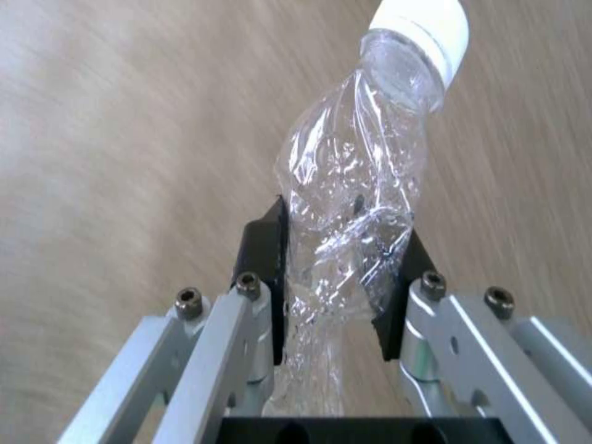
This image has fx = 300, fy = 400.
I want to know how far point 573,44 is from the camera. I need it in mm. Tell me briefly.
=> Maybe 274 millimetres.
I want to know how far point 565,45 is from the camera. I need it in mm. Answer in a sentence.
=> That's 275 millimetres.
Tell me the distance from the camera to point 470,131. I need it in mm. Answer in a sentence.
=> I'd estimate 267 millimetres.
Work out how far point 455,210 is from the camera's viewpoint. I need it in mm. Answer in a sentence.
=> The depth is 247 millimetres.
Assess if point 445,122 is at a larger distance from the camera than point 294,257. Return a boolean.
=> true
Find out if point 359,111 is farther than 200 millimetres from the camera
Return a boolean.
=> false
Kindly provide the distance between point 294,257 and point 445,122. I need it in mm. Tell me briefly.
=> Straight line: 225 millimetres.
